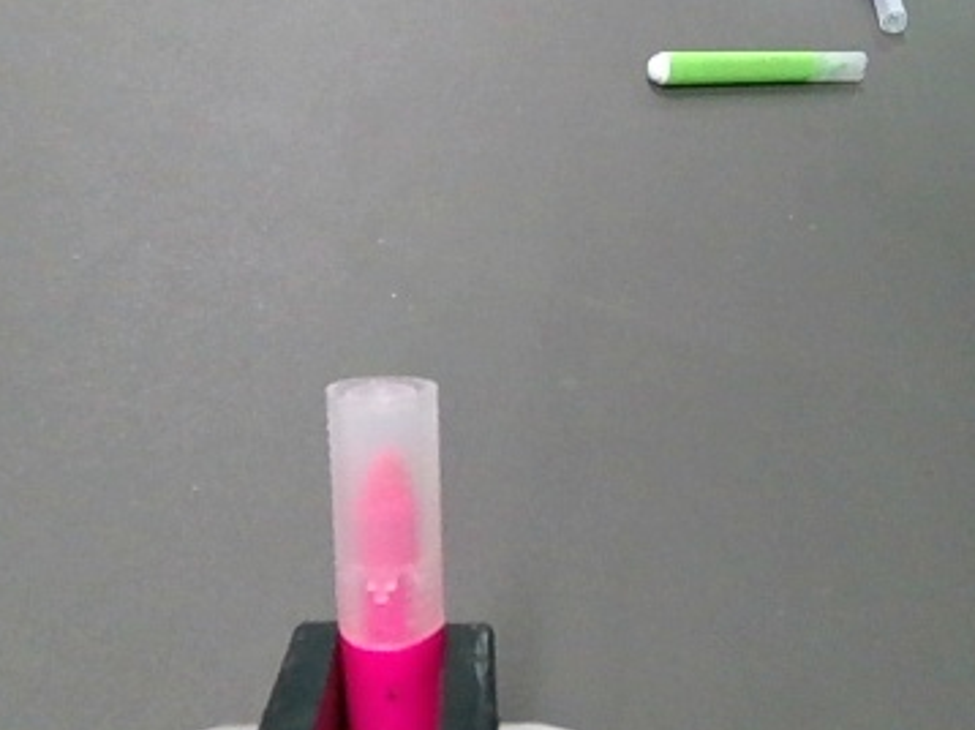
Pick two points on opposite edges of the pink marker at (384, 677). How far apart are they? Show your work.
True size ≈ 1.3 cm
Edge pixels: (343, 679), (439, 676)
Size in pixels = √((439 − 343)² + (679 − 676)²) = 96 px
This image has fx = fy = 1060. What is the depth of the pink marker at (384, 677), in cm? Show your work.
Distance from the camera = focal length × true size ÷ size in pixels = 1060 × 1.3 ÷ 96 = 14.4 cm
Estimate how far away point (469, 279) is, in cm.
40.8
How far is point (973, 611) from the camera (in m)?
0.356
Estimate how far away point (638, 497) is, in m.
0.358
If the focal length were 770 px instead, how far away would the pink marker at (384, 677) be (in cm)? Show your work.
Distance from the camera = focal length × true size ÷ size in pixels = 770 × 1.3 ÷ 96 = 10.4 cm
